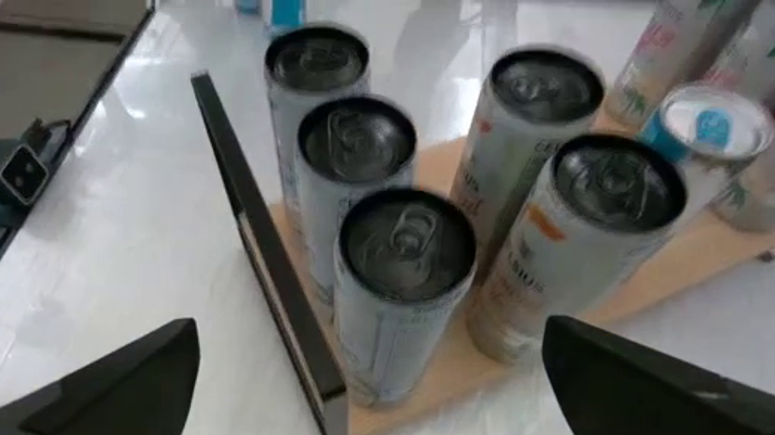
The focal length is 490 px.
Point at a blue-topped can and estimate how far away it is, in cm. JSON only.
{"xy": [710, 127], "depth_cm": 24.5}
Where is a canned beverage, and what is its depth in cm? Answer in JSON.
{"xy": [406, 246], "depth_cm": 19.1}
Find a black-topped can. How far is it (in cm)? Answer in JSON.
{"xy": [316, 57], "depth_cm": 24.8}
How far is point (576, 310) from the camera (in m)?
0.255
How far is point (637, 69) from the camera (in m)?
0.399
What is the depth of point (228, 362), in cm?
37.7
